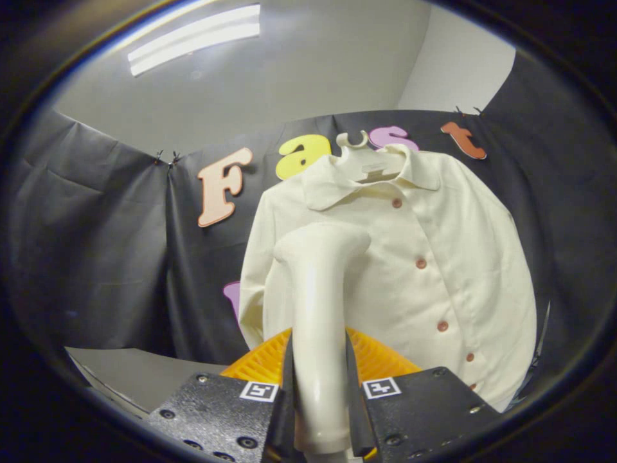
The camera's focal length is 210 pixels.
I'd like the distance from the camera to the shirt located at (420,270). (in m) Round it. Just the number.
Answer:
0.23
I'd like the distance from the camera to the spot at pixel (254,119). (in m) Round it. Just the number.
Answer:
1.82
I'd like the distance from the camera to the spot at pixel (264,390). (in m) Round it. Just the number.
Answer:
0.06
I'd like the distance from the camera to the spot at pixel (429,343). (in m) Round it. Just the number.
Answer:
0.18
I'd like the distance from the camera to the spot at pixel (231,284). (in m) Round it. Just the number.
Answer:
0.62
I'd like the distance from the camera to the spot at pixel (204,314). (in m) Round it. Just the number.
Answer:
0.59
